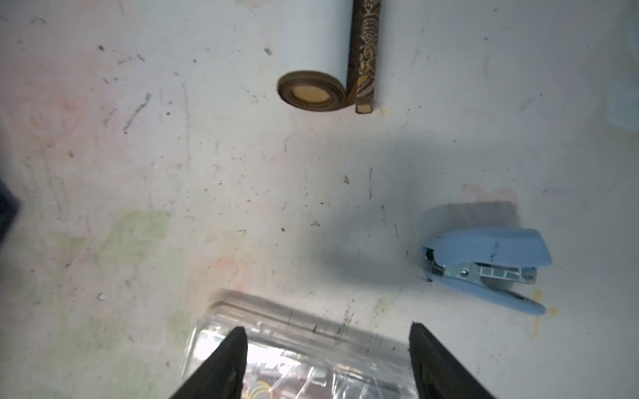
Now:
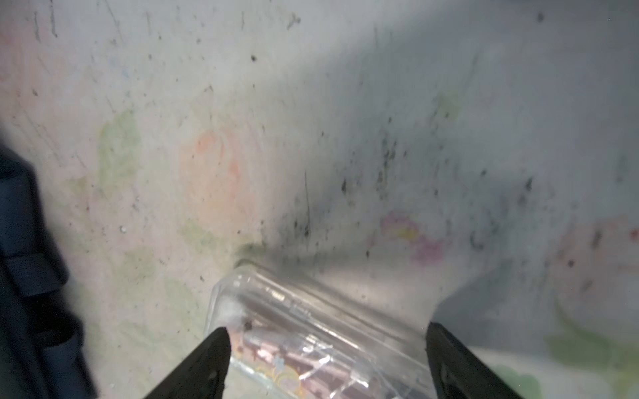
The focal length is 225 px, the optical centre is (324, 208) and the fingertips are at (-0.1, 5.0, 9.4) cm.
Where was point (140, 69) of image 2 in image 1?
[193, 193]
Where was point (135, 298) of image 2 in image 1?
[74, 365]
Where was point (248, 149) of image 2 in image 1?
[256, 280]
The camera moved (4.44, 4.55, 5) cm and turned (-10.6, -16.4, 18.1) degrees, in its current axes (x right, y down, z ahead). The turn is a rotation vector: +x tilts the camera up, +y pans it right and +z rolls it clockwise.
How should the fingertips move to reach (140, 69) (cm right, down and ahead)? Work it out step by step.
Same point in image 1: (193, 193)
Lens distortion: small
With the camera's turn undone = (193, 193) rotated by (10.6, 16.4, -18.1) degrees = (262, 183)
Shift in x = 262 − 140 = 122 px
Pixels from centre = 262 − 324 = -62 px
Depth = (focal length × move right − pixels from centre × move ahead) / shift = (225 × 4.44 − (-62) × 5) / 122 = (999 − (-310)) / 122 = 1309 / 122 = 10.7 cm
Right of the camera ≈ -8.8 cm
Down from the camera ≈ -6.2 cm
Offset = (right, down, depth) − fingertips = (-8.8, -6.2, 10.7) − (-0.1, 5.0, 9.4) = (-8.7, -11.2, 1.3) cm
Between the fingers? no
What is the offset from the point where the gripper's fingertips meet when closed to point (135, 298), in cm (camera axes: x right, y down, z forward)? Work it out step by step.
Same point in image 1: (74, 365)
Lens distortion: small
With the camera's turn undone = (74, 365) rotated by (10.6, 16.4, -18.1) degrees = (237, 329)
Shift in x = 237 − 135 = 102 px
Pixels from centre = 237 − 324 = -87 px
Depth = (focal length × move right − pixels from centre × move ahead) / shift = (225 × 4.44 − (-87) × 5) / 102 = (999 − (-435)) / 102 = 1434 / 102 = 14.1 cm
Right of the camera ≈ -12.0 cm
Down from the camera ≈ 5.3 cm
Offset = (right, down, depth) − fingertips = (-12.0, 5.3, 14.1) − (-0.1, 5.0, 9.4) = (-11.9, 0.3, 4.7) cm
Between the fingers? no
